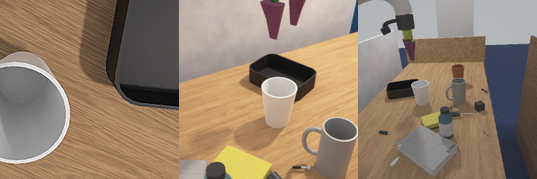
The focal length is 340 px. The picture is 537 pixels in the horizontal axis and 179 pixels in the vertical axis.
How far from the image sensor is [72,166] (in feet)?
1.249

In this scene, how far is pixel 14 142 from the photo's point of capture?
10.98 inches

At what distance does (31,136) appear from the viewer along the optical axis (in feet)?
0.943

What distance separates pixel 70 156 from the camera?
1.236 ft

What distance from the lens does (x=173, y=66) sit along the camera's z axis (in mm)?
357

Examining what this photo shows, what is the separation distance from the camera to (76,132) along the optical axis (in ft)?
1.209

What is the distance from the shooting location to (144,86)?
1.178ft

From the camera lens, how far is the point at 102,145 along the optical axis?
14.85 inches

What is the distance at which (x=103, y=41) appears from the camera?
1.123ft
